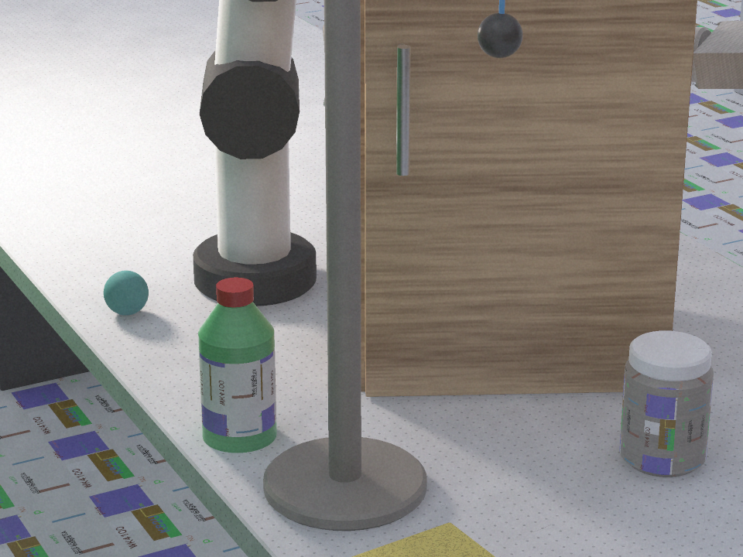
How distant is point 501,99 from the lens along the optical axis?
1.483 m

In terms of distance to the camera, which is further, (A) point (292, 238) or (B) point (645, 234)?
(A) point (292, 238)

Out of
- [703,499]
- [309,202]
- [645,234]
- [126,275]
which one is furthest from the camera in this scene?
[309,202]

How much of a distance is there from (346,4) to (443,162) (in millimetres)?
258

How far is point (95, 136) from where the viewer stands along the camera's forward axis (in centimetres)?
221.1

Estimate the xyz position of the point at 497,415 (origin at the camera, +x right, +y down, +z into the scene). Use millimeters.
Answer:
(108, 117, 1564)

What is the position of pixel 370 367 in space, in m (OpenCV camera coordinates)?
(-0.001, 0.077, 1.577)

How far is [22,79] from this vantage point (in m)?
2.417

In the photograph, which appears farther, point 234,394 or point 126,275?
point 126,275

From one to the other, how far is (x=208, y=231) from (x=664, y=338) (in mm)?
630

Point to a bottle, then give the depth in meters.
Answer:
(237, 372), 1.473 meters

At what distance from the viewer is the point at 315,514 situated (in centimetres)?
139.1

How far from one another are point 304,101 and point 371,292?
82.4 centimetres

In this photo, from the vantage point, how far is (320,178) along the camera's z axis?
208.2 centimetres

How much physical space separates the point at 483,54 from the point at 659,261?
0.788ft

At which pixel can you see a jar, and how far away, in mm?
(666, 404), 1434 mm

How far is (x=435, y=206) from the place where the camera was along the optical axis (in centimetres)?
151.9

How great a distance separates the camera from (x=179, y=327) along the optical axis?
5.649 ft

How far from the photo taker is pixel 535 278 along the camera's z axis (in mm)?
1549
